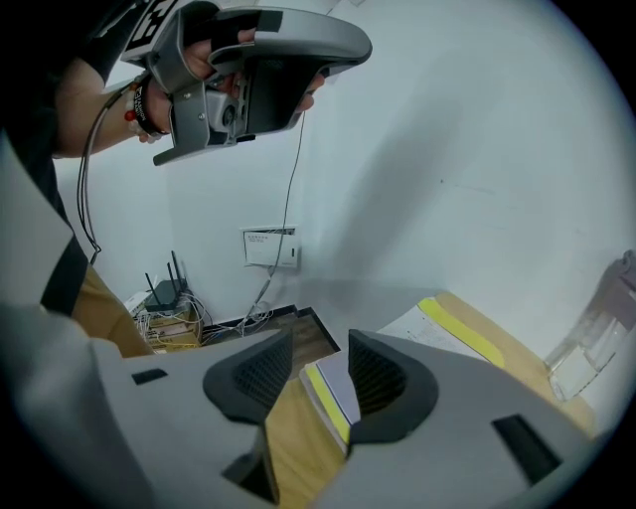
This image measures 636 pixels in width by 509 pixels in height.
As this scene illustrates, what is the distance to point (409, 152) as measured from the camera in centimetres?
35.2

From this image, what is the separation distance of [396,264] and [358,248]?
0.182 m

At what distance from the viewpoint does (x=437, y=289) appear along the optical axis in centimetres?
34.2

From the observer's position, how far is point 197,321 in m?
0.651

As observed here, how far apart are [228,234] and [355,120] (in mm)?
803

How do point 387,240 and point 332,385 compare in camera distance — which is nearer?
point 332,385

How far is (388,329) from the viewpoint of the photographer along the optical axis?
191 mm

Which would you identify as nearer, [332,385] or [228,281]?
[332,385]

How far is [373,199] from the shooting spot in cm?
50.4

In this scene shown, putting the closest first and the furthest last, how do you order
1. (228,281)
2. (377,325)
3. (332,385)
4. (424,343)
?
(332,385) < (424,343) < (377,325) < (228,281)

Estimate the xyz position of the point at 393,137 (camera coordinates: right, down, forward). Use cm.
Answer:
(23.5, -37.7, 38.4)

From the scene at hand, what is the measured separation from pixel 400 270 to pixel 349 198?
35.9cm

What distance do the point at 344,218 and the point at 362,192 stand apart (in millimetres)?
146

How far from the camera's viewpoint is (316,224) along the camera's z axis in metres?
0.820

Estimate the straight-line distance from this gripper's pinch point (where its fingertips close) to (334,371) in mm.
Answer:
75

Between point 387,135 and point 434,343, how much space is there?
57.6cm

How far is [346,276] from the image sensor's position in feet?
2.267

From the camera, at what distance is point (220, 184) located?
23.95 inches

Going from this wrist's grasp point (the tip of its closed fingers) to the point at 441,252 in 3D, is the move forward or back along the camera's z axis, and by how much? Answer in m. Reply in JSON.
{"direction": "forward", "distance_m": 0.221}

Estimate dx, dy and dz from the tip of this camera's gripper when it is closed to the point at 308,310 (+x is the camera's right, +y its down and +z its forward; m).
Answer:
(-0.078, 0.361, 0.965)

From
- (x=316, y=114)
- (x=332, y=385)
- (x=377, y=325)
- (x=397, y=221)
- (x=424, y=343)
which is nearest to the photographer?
(x=332, y=385)

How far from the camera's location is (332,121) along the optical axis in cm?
61.2

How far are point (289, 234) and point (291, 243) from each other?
9.4 cm

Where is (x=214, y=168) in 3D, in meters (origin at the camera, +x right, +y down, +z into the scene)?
(-0.498, -0.406, 0.565)

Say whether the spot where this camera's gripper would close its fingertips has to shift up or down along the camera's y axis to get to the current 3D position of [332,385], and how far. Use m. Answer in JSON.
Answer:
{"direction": "down", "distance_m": 0.073}

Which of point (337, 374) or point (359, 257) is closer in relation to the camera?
point (337, 374)

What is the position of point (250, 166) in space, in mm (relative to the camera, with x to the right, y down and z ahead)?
(-337, -430, 635)
